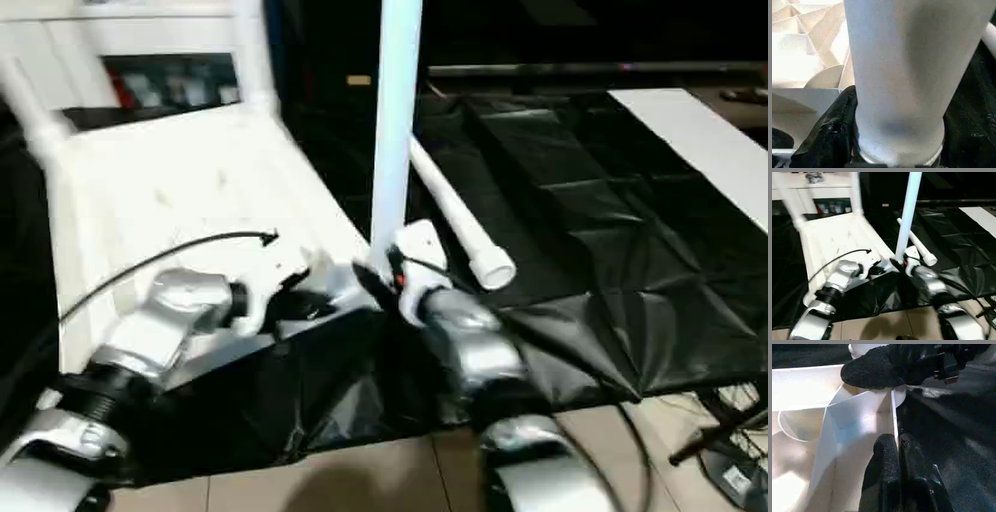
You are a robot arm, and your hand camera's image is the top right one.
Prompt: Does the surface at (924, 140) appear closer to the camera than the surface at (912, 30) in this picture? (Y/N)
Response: N.

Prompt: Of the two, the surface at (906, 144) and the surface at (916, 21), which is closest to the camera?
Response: surface at (916, 21)

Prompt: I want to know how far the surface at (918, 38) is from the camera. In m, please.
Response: 0.042

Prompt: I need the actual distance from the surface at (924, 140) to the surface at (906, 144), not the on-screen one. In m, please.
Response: 0.010

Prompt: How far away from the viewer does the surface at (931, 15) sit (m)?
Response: 0.038

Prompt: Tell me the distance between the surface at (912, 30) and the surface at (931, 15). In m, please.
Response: 0.006

